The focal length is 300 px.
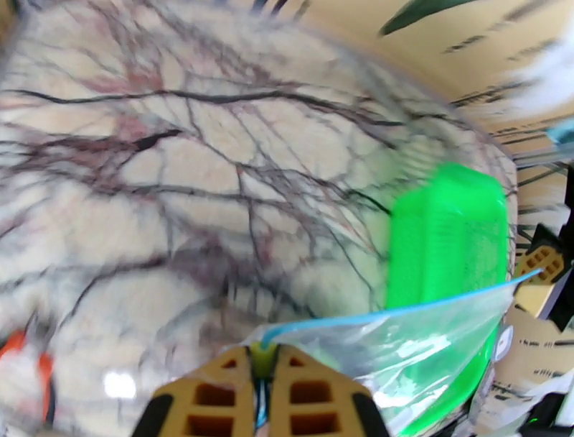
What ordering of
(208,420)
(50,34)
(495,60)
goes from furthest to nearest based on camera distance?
(495,60) → (50,34) → (208,420)

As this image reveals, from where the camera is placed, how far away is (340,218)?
349 mm

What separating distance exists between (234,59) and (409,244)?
30.1 centimetres

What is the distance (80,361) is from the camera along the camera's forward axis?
0.784 ft

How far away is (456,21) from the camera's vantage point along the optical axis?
27.6cm

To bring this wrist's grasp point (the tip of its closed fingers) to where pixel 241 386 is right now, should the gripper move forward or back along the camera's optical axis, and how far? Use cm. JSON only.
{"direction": "back", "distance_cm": 2.2}

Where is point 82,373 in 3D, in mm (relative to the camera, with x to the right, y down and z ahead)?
(-195, 169, 237)

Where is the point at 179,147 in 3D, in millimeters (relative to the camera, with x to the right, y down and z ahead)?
(-89, -67, 294)

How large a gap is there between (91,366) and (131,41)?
1.193ft

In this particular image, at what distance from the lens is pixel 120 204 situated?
0.271 m

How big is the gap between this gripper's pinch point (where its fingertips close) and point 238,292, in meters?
0.217

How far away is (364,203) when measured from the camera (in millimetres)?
362

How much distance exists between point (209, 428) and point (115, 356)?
0.255 meters

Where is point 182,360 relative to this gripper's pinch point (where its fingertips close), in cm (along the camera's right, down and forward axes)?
(-8.9, 10.3, 18.7)

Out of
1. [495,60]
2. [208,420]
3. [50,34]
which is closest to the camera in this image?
[208,420]

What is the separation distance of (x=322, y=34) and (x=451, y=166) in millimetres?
244

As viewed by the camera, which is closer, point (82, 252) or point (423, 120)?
point (82, 252)

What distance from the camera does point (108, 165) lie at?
0.269 meters

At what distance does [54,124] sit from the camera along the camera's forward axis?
24.9cm

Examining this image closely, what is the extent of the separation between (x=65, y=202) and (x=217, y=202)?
0.160m

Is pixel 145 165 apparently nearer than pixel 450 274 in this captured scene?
Yes

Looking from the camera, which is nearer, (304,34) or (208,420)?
(208,420)

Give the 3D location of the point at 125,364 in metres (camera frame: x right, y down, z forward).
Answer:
(-0.145, 0.155, 0.256)

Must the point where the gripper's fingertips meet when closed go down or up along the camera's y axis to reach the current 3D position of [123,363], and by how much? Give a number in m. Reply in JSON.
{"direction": "down", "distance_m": 0.106}

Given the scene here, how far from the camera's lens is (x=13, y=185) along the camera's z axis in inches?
9.02

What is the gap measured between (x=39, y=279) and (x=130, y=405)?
16.5 cm

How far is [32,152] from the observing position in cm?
23.9
